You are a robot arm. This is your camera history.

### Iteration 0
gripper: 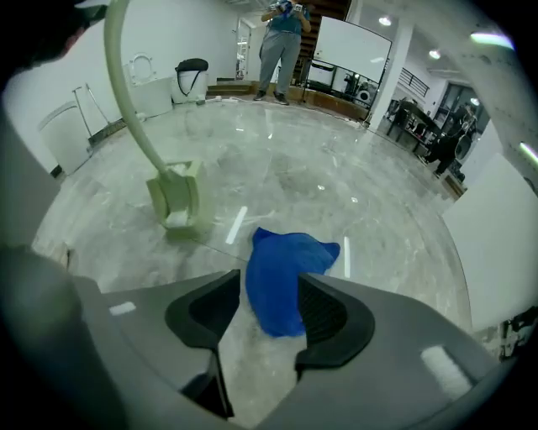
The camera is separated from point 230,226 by 0.250 m.
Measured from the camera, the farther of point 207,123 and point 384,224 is point 207,123.
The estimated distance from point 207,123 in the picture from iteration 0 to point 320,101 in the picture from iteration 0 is 2.510 m.

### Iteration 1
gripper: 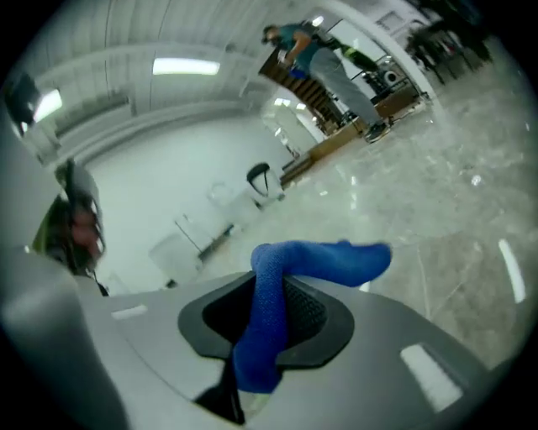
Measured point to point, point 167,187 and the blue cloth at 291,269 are 2.421 m apart.
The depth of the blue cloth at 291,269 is 0.084 m.
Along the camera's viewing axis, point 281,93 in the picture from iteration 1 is 3.248 m out.
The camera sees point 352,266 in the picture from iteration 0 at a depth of 0.221 m.
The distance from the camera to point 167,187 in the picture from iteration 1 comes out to 1.750 m.
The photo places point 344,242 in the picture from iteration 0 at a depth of 0.255 m.
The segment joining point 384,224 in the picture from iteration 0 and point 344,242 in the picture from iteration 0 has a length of 0.181 m.
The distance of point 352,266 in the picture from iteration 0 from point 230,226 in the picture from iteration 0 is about 0.264 m.
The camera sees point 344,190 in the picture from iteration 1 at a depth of 0.695 m.
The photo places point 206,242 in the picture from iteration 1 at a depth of 1.843 m.
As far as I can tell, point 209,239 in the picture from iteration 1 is 1.891 m from the camera.
